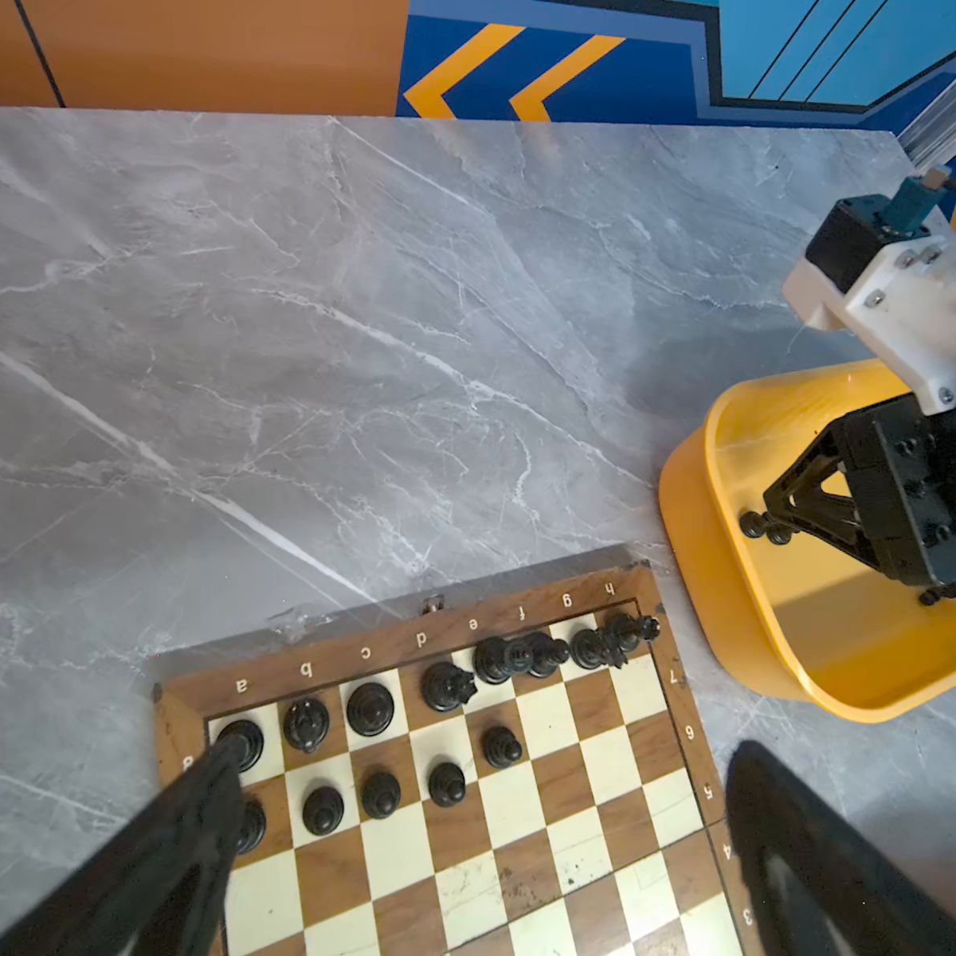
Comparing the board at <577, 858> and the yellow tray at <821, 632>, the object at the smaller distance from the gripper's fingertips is the board.
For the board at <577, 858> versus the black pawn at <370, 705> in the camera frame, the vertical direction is down.
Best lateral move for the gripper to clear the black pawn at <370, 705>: right.
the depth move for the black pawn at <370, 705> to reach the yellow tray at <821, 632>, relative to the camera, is farther
